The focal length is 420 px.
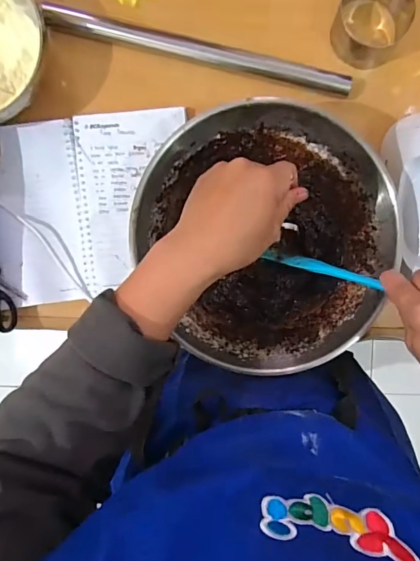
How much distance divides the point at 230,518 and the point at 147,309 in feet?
0.476

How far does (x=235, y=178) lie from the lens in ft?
0.973

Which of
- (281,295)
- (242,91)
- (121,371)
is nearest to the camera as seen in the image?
(121,371)

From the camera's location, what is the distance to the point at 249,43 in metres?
0.528

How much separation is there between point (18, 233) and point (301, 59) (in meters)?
0.404

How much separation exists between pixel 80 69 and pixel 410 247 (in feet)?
1.403

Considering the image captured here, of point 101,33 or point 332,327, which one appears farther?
point 101,33

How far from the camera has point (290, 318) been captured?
48.0 centimetres

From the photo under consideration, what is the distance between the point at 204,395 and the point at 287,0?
1.578 feet

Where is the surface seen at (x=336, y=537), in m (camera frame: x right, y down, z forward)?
(0.057, 0.114, 0.175)

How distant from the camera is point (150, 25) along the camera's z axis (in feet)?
1.687

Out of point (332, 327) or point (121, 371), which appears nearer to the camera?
point (121, 371)

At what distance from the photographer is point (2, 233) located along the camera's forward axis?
20.10 inches

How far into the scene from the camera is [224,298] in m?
0.480

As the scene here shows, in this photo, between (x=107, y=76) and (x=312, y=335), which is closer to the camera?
(x=312, y=335)

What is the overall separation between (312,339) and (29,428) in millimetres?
287

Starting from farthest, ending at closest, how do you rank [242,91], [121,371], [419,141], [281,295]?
[242,91] → [281,295] → [419,141] → [121,371]

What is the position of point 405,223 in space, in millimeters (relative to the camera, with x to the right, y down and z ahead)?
(211, -60, 431)

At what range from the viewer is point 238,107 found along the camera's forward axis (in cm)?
40.9

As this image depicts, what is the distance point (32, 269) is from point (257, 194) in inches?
13.27

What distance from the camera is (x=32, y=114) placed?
513 mm

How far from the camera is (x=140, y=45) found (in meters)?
0.516

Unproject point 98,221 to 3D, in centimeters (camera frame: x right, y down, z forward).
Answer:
(-12.8, -6.8, 50.9)
